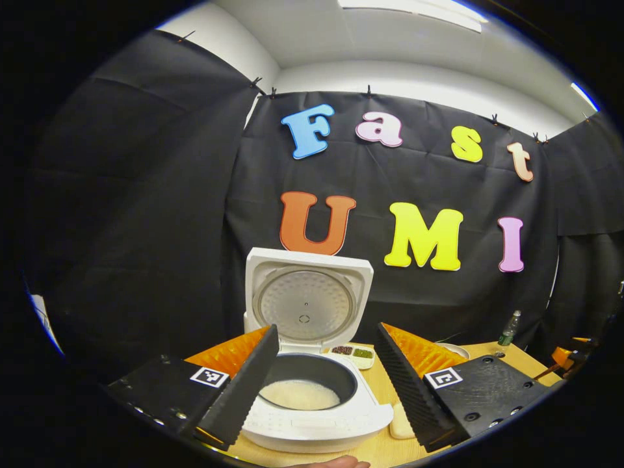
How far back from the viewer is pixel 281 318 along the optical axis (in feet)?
1.220

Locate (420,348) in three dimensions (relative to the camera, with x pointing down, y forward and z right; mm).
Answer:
(77, 93, 62)

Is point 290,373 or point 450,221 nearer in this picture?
point 290,373

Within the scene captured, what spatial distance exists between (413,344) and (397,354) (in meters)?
0.016

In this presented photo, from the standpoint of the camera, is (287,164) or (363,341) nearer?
(363,341)

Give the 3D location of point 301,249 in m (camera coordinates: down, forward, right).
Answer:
(0.066, 0.786, -0.039)

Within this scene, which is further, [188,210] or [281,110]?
[281,110]

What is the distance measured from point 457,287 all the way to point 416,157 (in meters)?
0.634

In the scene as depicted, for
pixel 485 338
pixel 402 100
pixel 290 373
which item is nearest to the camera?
pixel 290 373

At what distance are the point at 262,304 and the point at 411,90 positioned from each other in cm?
127.8

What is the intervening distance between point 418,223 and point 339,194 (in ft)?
1.105

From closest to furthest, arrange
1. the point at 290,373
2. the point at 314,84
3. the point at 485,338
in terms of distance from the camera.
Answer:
the point at 290,373 → the point at 485,338 → the point at 314,84

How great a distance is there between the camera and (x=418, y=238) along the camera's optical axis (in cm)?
71.9

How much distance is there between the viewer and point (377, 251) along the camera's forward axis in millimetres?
746

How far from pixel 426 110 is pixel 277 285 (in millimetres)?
1058

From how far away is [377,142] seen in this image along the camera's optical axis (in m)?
0.775

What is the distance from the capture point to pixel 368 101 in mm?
791

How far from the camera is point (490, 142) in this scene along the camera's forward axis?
2.064ft

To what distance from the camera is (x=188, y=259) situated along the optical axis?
0.685 metres

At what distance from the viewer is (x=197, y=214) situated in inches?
28.02

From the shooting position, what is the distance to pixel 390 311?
70.9cm

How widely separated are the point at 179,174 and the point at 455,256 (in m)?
1.116

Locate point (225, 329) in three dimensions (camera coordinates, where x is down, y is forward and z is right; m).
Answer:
(0.497, 0.810, -0.414)
